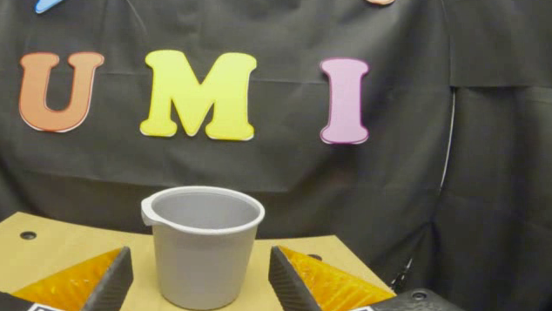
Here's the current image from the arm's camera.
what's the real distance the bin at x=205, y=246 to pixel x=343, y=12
84.4 cm
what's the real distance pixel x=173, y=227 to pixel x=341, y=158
60.9 cm
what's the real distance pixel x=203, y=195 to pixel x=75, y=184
50.1 cm
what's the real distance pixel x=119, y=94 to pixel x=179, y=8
35.1 cm
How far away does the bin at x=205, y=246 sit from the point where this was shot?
Somewhere near 42.0 cm.
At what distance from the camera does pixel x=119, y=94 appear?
It's about 72.7 cm away.
